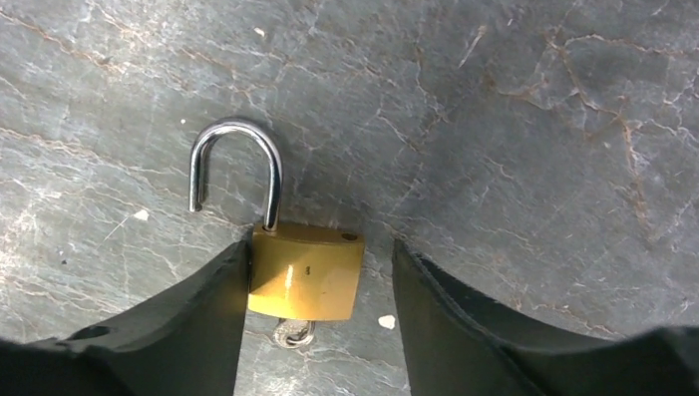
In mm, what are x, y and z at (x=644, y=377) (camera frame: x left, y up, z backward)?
(-26, -16, -39)

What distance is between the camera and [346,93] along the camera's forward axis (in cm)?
12.9

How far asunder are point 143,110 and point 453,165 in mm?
99

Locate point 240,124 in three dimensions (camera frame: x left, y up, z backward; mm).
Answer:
(34, 23, -131)

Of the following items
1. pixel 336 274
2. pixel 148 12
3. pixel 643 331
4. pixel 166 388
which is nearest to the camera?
pixel 166 388

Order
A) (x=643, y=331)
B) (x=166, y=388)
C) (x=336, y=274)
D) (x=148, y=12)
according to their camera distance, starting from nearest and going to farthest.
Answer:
(x=166, y=388), (x=148, y=12), (x=336, y=274), (x=643, y=331)

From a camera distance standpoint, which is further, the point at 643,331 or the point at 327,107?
the point at 643,331

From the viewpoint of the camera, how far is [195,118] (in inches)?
5.13

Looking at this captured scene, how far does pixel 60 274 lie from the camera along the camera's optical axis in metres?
0.15

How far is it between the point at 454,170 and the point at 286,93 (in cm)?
5.9

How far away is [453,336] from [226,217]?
91mm

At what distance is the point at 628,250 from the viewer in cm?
15.7

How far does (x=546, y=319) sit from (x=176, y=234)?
0.14 meters

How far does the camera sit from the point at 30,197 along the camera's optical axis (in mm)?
138

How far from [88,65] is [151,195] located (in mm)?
44

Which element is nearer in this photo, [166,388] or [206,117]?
[166,388]

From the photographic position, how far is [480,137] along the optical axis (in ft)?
0.45

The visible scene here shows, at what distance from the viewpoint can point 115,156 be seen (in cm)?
13.4

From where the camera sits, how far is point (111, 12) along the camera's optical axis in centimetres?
11.7

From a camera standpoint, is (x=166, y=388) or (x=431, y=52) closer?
(x=166, y=388)

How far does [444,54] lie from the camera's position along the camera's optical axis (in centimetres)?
12.6

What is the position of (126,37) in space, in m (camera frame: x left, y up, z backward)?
(0.064, 0.046, -0.120)

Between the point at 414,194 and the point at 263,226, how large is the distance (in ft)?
0.17
